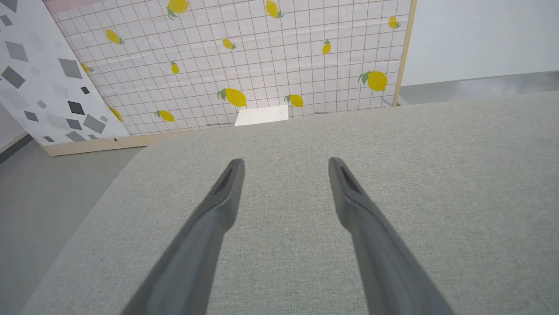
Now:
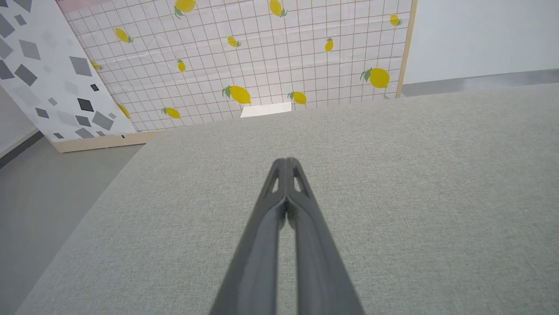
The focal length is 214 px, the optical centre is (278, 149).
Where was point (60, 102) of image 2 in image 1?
[49, 105]
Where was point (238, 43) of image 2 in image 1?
[233, 46]
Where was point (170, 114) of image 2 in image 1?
[164, 117]
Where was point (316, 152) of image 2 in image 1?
[316, 168]
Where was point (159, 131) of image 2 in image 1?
[153, 134]
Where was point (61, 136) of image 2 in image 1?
[51, 140]
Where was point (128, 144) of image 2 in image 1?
[121, 147]
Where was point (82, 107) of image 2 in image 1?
[72, 110]
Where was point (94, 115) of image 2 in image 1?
[86, 118]
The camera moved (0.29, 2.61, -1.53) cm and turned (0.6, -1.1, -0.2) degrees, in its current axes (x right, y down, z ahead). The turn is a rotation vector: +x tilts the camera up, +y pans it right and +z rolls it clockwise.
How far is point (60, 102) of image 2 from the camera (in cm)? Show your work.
Match in image 1: (49, 105)
Lens distortion: too large to triangulate
Depth: about 99.6 cm
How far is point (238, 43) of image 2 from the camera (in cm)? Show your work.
Match in image 1: (233, 46)
Lens distortion: small
Without the rotation = (233, 46) rotated by (-0.6, 1.1, 0.2) degrees = (238, 49)
Disparity in y = 49 - 43 = 6 px, too small to triangulate
Depth: about 81.7 cm
